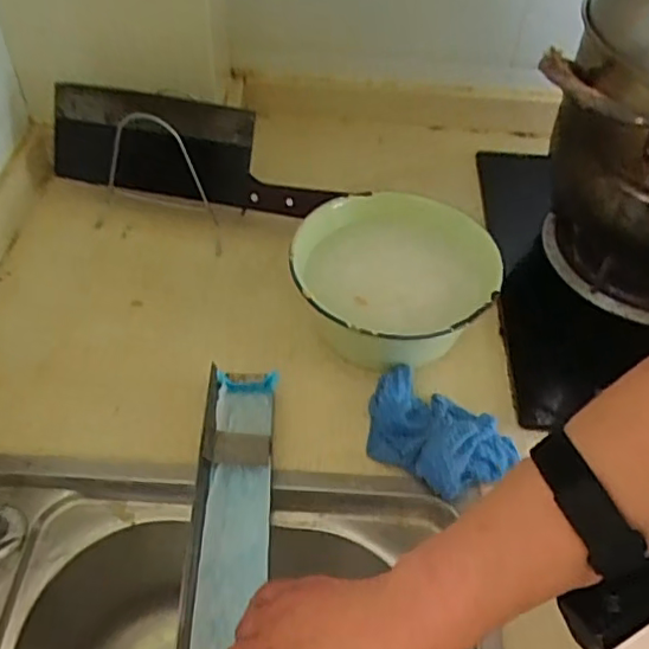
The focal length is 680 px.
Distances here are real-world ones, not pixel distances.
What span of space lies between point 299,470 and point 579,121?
15.42 inches

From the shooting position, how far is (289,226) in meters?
0.697

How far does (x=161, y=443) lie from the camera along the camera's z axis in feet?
1.852

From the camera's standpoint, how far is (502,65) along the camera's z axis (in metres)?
0.828

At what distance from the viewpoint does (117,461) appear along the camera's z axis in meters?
0.553

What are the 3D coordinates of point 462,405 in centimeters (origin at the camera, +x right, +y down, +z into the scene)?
(12.1, 7.1, 59.9)

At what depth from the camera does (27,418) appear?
1.841 ft

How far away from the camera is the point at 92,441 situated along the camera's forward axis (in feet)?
1.838

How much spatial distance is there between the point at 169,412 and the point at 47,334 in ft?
0.490

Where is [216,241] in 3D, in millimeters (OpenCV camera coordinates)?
(-114, -88, 716)

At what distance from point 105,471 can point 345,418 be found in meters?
0.199

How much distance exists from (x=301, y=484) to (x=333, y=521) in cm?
3.9

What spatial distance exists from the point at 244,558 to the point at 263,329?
0.699 ft

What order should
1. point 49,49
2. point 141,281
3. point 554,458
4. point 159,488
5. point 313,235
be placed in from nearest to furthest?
point 554,458 < point 159,488 < point 313,235 < point 141,281 < point 49,49

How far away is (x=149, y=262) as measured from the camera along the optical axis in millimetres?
715

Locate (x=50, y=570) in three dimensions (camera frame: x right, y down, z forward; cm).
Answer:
(-20.5, 18.4, 51.0)

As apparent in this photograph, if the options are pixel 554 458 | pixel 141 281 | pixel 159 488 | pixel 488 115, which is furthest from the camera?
pixel 488 115

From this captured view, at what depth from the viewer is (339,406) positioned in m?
0.585

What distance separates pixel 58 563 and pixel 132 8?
0.685 meters

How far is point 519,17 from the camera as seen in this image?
0.757m

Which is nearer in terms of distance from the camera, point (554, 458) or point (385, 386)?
point (554, 458)

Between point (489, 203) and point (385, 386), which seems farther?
point (489, 203)

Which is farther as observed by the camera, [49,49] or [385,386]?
[49,49]
